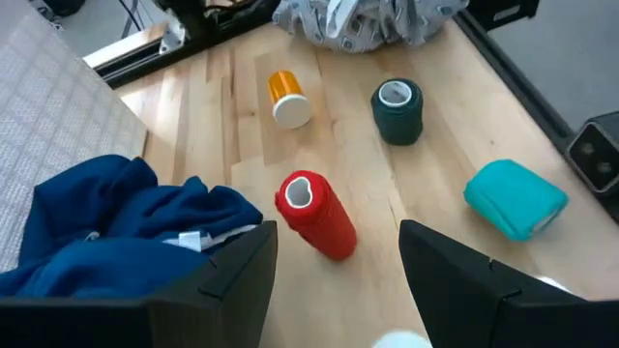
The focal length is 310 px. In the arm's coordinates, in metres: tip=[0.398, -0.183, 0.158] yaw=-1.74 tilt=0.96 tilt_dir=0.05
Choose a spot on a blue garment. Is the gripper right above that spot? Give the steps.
Blue garment: pixel (103, 198)
Where the gripper would land: (391, 313)
Gap right in the picture ≈ -0.221 m
Gap up in the picture ≈ 0.086 m
Picture right, in the arm's axes = (cos(yaw), sin(yaw)) = (cos(-1.74), sin(-1.74)) = (-0.168, -0.986)
Picture up, in the arm's axes = (-sin(yaw), cos(yaw)) = (0.986, -0.168)
Move = gap right × picture right + gap up × picture up = -0.221 × (-0.168, -0.986) + 0.086 × (0.986, -0.168) = (0.122, 0.203) m
New position = tip + move = (0.398, -0.183) + (0.122, 0.203) = (0.520, 0.020) m
Distance to move = √(0.122² + 0.203²) = 0.237 m
Lined up (within 0.02 m)? 0.237 ≥ 0.02, so no
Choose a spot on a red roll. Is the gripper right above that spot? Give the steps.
Red roll: pixel (308, 204)
Where the gripper would land: (391, 313)
Gap right in the picture ≈ -0.036 m
Gap up in the picture ≈ 0.052 m
Picture right, in the arm's axes = (cos(yaw), sin(yaw)) = (cos(-1.74), sin(-1.74)) = (-0.168, -0.986)
Picture up, in the arm's axes = (-sin(yaw), cos(yaw)) = (0.986, -0.168)
Move = gap right × picture right + gap up × picture up = -0.036 × (-0.168, -0.986) + 0.052 × (0.986, -0.168) = (0.057, 0.027) m
New position = tip + move = (0.398, -0.183) + (0.057, 0.027) = (0.455, -0.156) m
Distance to move = √(0.057² + 0.027²) = 0.063 m
Lined up (within 0.02 m)? 0.063 ≥ 0.02, so no
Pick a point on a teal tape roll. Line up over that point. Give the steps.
Teal tape roll: pixel (397, 101)
Where the gripper would land: (391, 313)
Gap right in the picture ≈ 0.033 m
Gap up in the picture ≈ 0.172 m
Picture right, in the arm's axes = (cos(yaw), sin(yaw)) = (cos(-1.74), sin(-1.74)) = (-0.168, -0.986)
Picture up, in the arm's axes = (-sin(yaw), cos(yaw)) = (0.986, -0.168)
Move = gap right × picture right + gap up × picture up = 0.033 × (-0.168, -0.986) + 0.172 × (0.986, -0.168) = (0.164, -0.061) m
New position = tip + move = (0.398, -0.183) + (0.164, -0.061) = (0.562, -0.244) m
Distance to move = √(0.164² + (-0.061)²) = 0.175 m
Lined up to begin with (within 0.02 m)? 0.175 ≥ 0.02, so no
